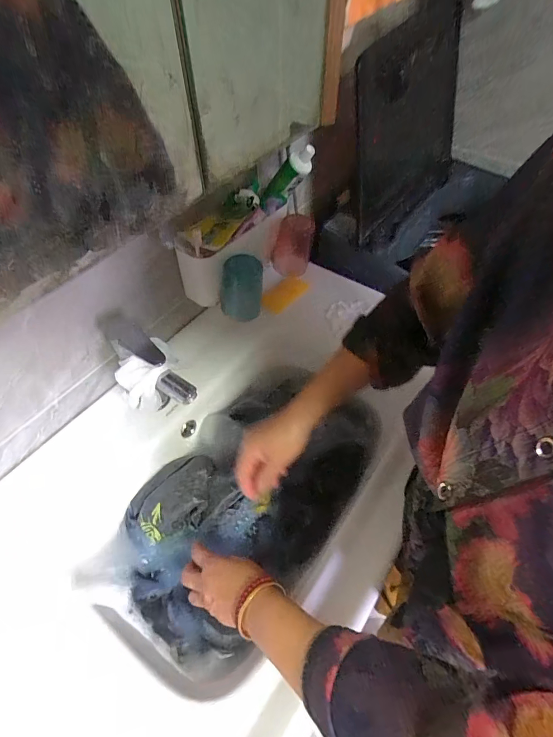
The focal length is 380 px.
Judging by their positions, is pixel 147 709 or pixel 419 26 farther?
pixel 419 26

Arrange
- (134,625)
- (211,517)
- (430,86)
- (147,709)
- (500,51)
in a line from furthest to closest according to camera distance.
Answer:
(500,51), (430,86), (211,517), (134,625), (147,709)

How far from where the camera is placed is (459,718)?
229 millimetres

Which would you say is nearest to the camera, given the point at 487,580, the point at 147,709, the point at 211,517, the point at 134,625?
the point at 487,580

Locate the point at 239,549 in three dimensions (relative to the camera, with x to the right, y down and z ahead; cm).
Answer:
(-5.1, 24.8, 51.9)

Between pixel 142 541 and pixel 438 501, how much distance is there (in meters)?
0.423

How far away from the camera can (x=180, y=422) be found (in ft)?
1.987

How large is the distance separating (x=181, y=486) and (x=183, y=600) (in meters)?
0.140

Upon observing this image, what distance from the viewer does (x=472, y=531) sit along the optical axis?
266 millimetres

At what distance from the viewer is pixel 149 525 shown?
52.9cm

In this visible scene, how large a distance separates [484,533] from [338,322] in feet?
1.602

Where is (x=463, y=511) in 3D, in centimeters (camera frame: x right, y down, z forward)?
(13.3, 10.2, 26.9)

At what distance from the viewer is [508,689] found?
22.7 cm

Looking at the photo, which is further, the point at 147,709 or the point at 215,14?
the point at 147,709

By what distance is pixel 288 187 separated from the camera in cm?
57.9

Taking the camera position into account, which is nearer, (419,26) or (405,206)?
(419,26)

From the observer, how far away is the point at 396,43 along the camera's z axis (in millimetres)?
619

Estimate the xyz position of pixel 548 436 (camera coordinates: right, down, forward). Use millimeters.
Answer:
(158, 40, 221)

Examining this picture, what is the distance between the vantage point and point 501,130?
941 millimetres

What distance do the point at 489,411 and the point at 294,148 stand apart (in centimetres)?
44.9

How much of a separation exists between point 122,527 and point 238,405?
24.9cm

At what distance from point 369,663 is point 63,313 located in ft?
1.518

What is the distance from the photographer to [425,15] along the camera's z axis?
644 millimetres
